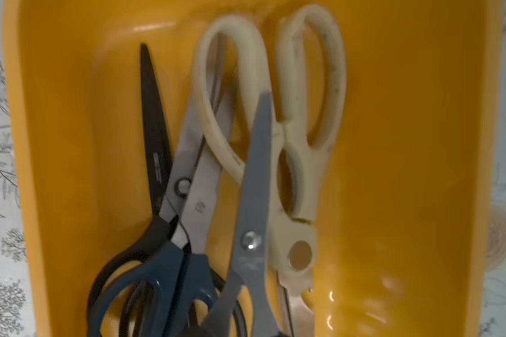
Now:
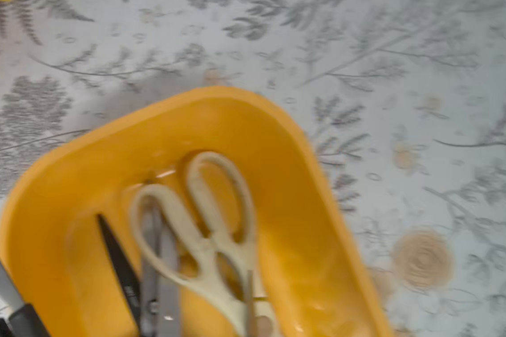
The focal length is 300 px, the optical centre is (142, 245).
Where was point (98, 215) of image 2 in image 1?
[143, 46]
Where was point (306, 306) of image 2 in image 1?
[352, 246]
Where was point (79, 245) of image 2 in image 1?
[108, 79]
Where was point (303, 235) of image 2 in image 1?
[403, 153]
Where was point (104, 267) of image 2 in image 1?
[133, 119]
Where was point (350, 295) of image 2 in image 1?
[442, 236]
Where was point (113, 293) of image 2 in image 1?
[134, 156]
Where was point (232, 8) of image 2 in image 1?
out of view
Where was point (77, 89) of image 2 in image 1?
out of view
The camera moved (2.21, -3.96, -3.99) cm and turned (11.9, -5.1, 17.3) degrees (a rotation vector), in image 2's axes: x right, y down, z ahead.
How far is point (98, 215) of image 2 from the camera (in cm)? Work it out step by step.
In image 1: (143, 46)
Lens distortion: small, but non-square pixels can throw off triangulation
Depth ≈ 20.7 cm
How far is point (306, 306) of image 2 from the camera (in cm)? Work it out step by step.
In image 1: (352, 246)
Lens distortion: small
With the camera's turn undone = (352, 246) rotated by (-11.9, 5.1, -17.3) degrees = (394, 239)
Parallax in x = 394 − 306 = 88 px
Pixels from centre = 394 − 142 = 252 px
Depth = (focal length × move right − pixels from centre × move ahead) ÷ parallax = (300 × 2.21 − 252 × (-3.99)) ÷ 88 = (663 − (-1005.48)) ÷ 88 = 1668.48 ÷ 88 = 19.0 cm
